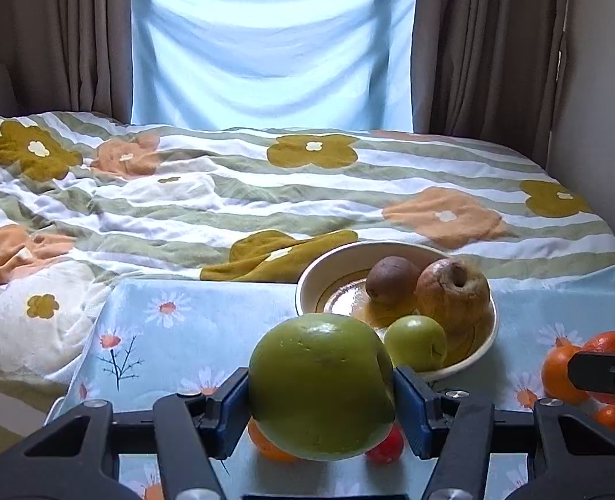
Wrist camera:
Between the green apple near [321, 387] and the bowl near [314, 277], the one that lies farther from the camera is the bowl.
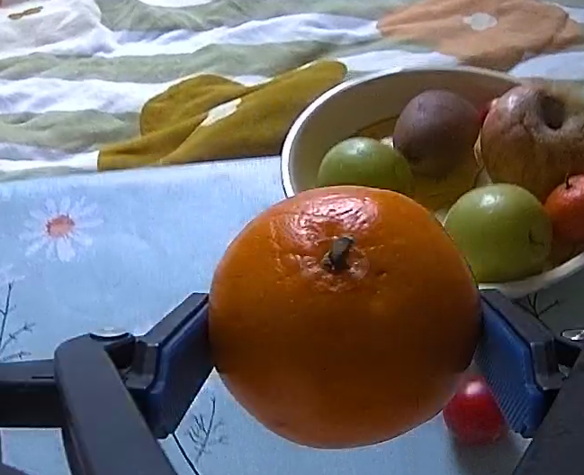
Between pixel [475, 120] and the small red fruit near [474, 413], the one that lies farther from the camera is pixel [475, 120].
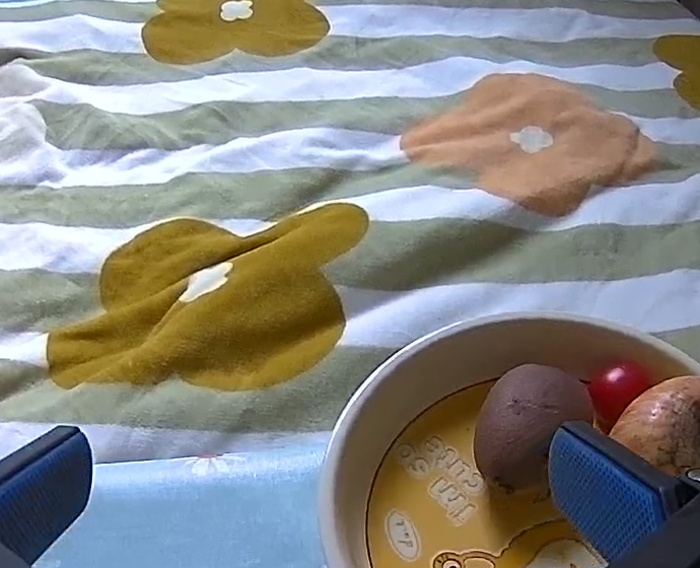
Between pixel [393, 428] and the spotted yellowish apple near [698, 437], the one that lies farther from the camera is pixel [393, 428].
